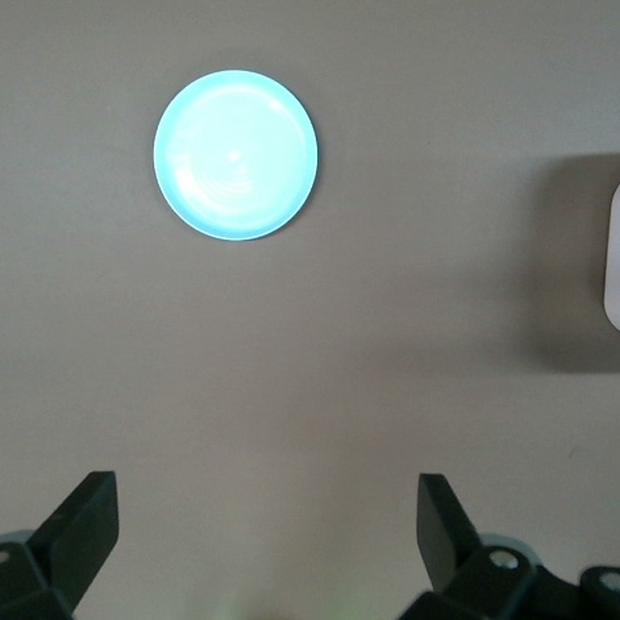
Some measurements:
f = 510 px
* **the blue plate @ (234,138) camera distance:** 581 millimetres.
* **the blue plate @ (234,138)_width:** 184 millimetres.
